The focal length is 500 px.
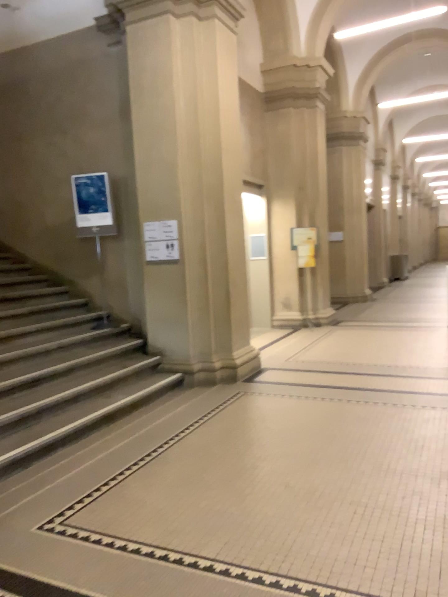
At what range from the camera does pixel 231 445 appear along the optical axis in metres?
3.70

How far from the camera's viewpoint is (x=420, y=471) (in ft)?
10.3

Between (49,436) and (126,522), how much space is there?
1.32 m

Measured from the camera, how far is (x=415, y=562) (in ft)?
7.39

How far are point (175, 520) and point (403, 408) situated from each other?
2431mm

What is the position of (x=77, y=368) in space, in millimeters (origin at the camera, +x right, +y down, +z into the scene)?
(-1429, 693, 4863)

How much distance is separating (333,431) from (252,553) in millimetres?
1655

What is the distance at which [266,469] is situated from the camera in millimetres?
3273

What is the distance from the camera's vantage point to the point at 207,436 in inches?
154

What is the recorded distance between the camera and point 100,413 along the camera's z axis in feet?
13.8

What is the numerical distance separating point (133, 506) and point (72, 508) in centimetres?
35

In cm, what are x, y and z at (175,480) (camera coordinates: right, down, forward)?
(-32, 116, 318)

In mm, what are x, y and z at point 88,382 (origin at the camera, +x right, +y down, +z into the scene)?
(-1256, 791, 4641)

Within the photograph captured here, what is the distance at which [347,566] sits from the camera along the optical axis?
223 cm

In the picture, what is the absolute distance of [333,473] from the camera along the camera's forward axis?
3.15m

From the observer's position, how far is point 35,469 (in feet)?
11.2
